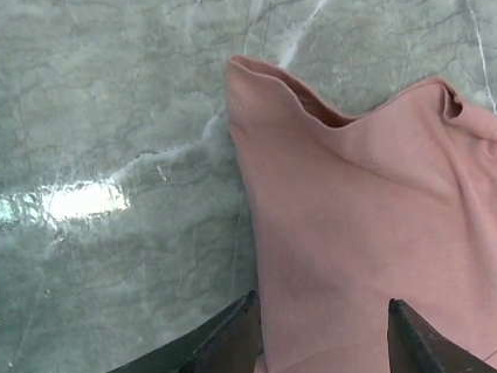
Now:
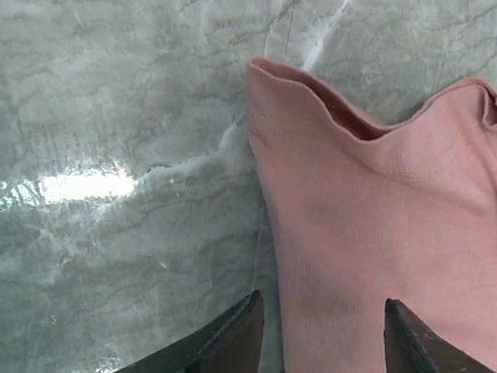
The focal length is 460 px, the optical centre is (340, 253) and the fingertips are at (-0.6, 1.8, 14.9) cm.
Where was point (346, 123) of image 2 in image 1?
[319, 116]
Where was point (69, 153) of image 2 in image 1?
[65, 139]
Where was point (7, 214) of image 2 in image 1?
[6, 195]
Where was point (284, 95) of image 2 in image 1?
[261, 90]
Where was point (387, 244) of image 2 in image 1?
[357, 228]
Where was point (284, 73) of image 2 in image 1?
[261, 69]
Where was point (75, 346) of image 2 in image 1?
[67, 318]
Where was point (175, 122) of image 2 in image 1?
[162, 113]
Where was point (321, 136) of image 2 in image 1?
[295, 127]
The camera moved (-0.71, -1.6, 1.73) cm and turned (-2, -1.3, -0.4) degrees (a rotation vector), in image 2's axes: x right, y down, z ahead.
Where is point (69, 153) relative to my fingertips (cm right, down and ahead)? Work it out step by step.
Match in image 1: (65, 139)
Lens distortion: small
Corrected for the turn = (65, 139) rotated by (2, 1.3, 0.4) degrees = (77, 122)
Parallax in y = 122 - 153 = -31 px
Pixels from centre = 122 - 253 = -131 px
Depth = (focal length * move down - pixels from centre * move ahead) / parallax = (460 * (-1.6) - (-131) * 1.73) / (-31) = (-736 - (-226.63)) / (-31) = -509.37 / (-31) = 16.4 cm
Right of the camera = (x - centre x) * depth / focal length = (69 - 340) * 16.4 / 460 = -9.7 cm
Down from the camera = (y - centre y) * depth / focal length = (153 - 253) * 16.4 / 460 = -3.6 cm
Offset = (right, down, depth) - fingertips = (-9.7, -3.6, 16.4) - (-0.6, 1.8, 14.9) = (-9.1, -5.4, 1.5) cm
Between the fingers? no
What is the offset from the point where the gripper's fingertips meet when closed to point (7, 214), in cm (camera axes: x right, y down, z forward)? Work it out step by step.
Match in image 1: (6, 195)
Lens distortion: small
Corrected for the turn = (6, 195) rotated by (2, 1.3, 0.4) degrees = (21, 177)
Parallax in y = 177 - 214 = -37 px
Pixels from centre = 177 - 253 = -76 px
Depth = (focal length * move down - pixels from centre * move ahead) / parallax = (460 * (-1.6) - (-76) * 1.73) / (-37) = (-736 - (-131.48)) / (-37) = -604.52 / (-37) = 16.3 cm
Right of the camera ≈ -12.0 cm
Down from the camera ≈ -1.4 cm
Offset = (right, down, depth) - fingertips = (-12.0, -1.4, 16.3) - (-0.6, 1.8, 14.9) = (-11.4, -3.2, 1.4) cm
Between the fingers? no
